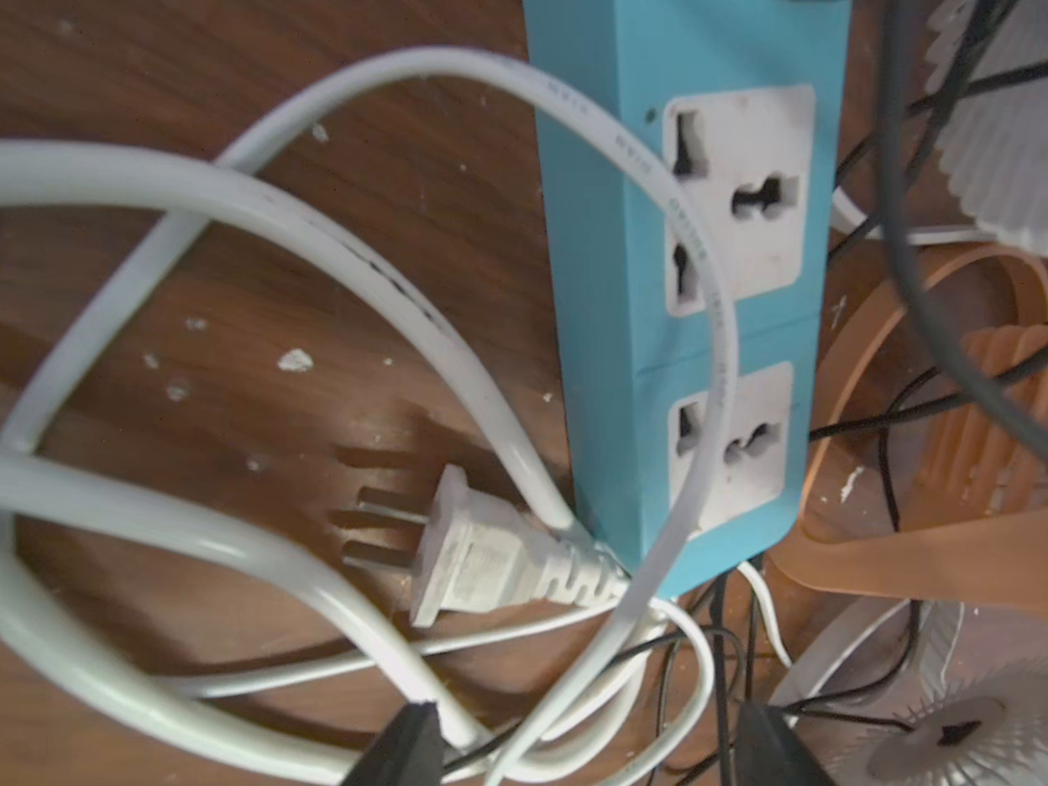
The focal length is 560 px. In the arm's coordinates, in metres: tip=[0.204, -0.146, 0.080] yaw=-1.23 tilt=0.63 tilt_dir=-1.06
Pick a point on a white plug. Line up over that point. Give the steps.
White plug: pixel (490, 560)
Spot straight below the gripper: (493, 579)
Error right in the image ≈ 0.000 m
Error up in the image ≈ 0.004 m
Image right, in the arm's axes = (cos(yaw), sin(yaw)) = (cos(-1.23), sin(-1.23)) = (0.334, -0.942)
Image up, in the arm's axes = (-sin(yaw), cos(yaw)) = (0.942, 0.334)
Move = error right × image right + error up × image up = 0.000 × (0.334, -0.942) + 0.004 × (0.942, 0.334) = (0.004, 0.001) m
Target = tip + move = (0.204, -0.146) + (0.004, 0.001) = (0.208, -0.145) m
Distance to move = √(0.004² + 0.001²) = 0.004 m
Lined up before the move (within 0.02 m)? 0.004 < 0.02, so yes
